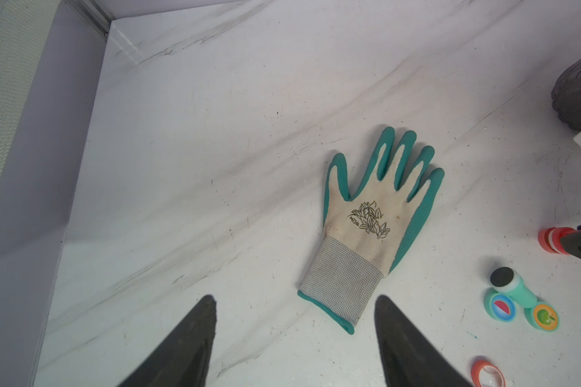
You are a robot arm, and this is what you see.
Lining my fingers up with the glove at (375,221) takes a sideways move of 9 cm right.
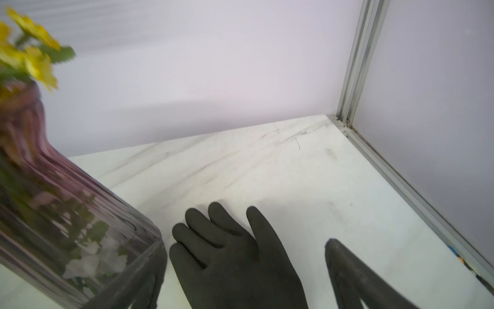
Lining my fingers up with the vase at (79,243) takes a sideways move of 14 cm left.
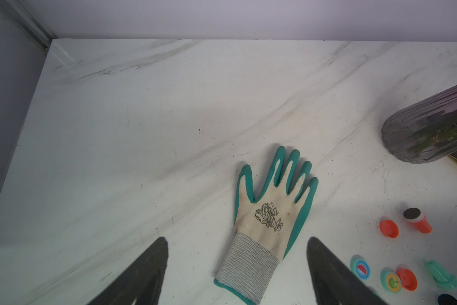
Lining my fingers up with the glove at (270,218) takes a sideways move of 5 cm right.
